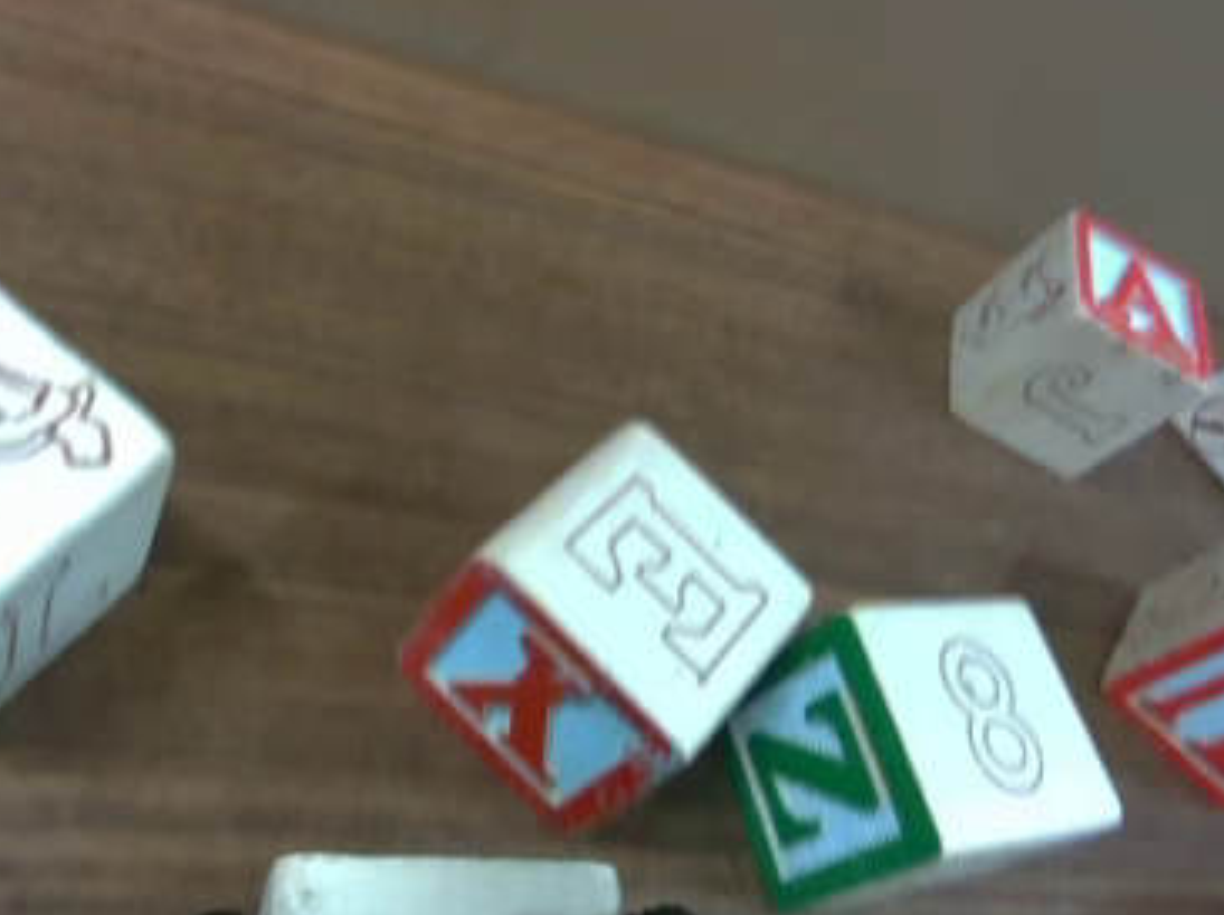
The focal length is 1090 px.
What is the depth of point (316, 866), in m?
0.09
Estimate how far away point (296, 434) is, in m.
0.15
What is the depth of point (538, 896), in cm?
9.1
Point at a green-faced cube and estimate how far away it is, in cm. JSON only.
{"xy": [913, 755], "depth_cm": 11.8}
